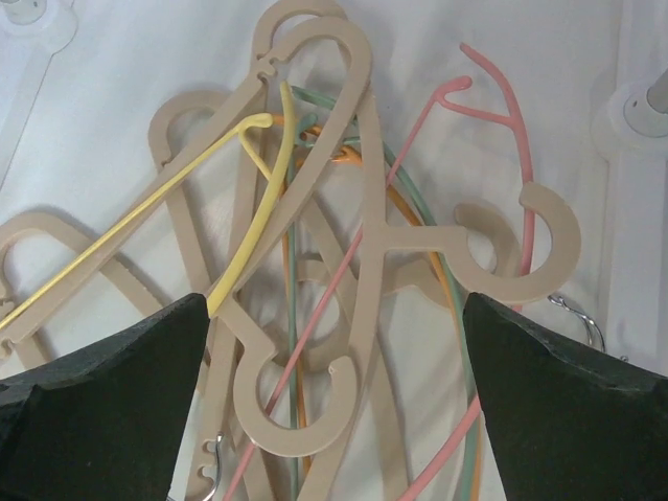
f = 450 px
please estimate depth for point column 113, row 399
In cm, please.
8.7
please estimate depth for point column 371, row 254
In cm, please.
28.8
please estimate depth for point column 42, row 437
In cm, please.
6.6
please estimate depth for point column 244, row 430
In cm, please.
29.3
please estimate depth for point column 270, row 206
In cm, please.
30.4
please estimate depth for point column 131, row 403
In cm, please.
9.4
